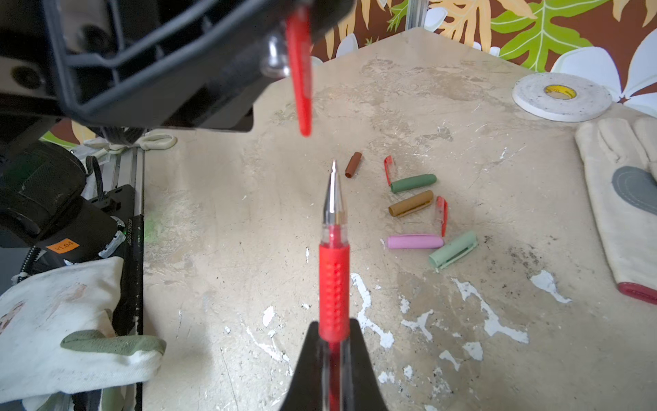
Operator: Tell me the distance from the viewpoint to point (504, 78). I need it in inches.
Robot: About 16.7 in
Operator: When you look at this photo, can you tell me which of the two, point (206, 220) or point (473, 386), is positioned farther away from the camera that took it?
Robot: Point (206, 220)
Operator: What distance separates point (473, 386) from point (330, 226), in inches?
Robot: About 8.2 in
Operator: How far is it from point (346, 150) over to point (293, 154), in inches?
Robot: About 3.4 in
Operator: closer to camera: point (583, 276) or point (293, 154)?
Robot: Point (583, 276)
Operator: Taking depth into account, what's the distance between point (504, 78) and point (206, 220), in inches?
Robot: About 21.9 in
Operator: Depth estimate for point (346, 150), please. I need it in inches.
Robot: About 14.3 in
